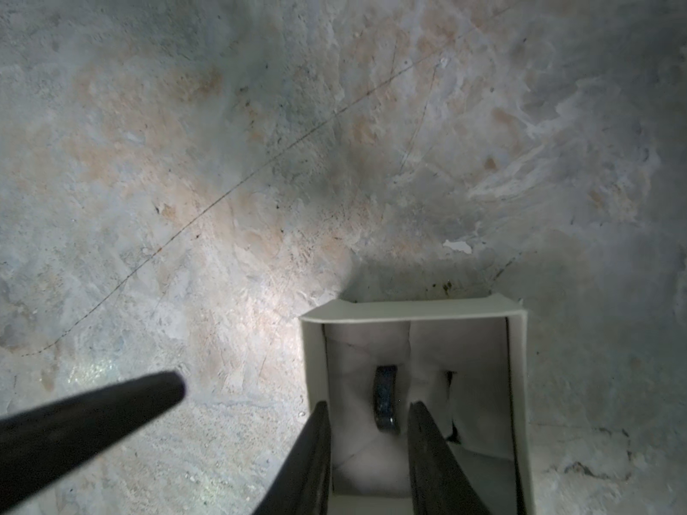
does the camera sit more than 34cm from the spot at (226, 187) No
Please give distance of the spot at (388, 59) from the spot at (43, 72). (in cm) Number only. 19.1
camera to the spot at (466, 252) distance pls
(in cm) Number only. 11.6
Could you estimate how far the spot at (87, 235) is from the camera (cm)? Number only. 16.6
